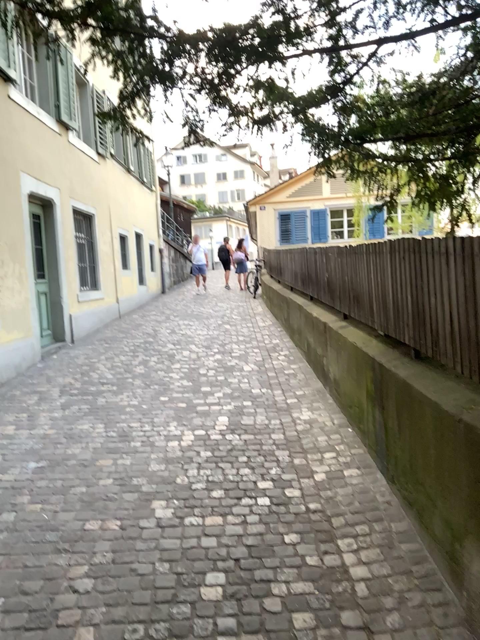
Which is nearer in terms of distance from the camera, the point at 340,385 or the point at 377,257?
the point at 377,257

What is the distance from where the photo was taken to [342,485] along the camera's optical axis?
10.4 feet

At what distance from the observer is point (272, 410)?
4.64m

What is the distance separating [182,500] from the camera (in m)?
3.10

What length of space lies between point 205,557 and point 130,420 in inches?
84.9

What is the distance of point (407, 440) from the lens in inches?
104

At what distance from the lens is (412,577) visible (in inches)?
90.2

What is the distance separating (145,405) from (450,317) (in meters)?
3.27

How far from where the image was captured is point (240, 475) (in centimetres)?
341

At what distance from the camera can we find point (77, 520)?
113 inches

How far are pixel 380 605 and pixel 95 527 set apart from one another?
1.47 metres

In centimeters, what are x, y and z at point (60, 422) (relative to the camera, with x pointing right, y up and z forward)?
(-151, -87, 446)

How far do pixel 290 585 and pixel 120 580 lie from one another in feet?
2.46

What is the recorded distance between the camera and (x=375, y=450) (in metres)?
3.40

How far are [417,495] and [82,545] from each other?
165 centimetres

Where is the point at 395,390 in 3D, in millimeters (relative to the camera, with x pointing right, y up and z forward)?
(811, -378, 2812)

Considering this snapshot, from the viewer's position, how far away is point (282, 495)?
10.2ft

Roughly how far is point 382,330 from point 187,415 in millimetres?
1931

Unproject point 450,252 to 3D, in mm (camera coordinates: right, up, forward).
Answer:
(880, 276, 2250)
